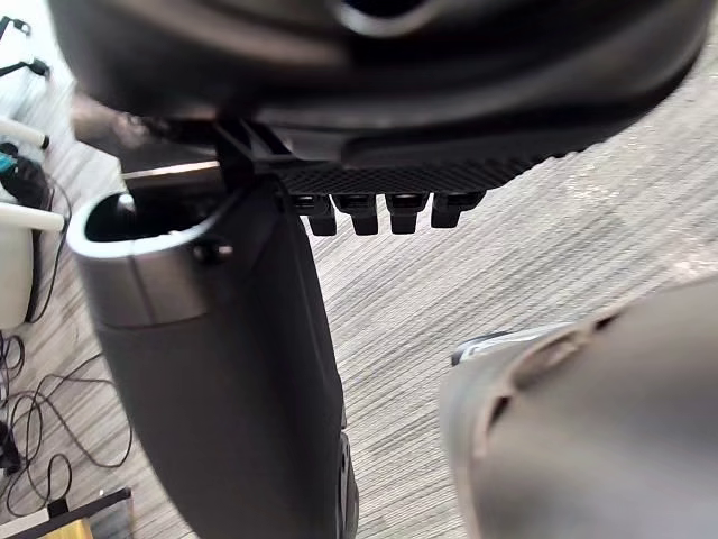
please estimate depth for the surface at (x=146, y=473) About 80.2 cm.
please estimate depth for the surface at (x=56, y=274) About 103.0 cm.
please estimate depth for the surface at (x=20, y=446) About 102.3 cm.
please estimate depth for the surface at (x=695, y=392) About 12.2 cm.
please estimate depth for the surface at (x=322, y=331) About 7.4 cm.
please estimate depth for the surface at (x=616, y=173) About 47.7 cm.
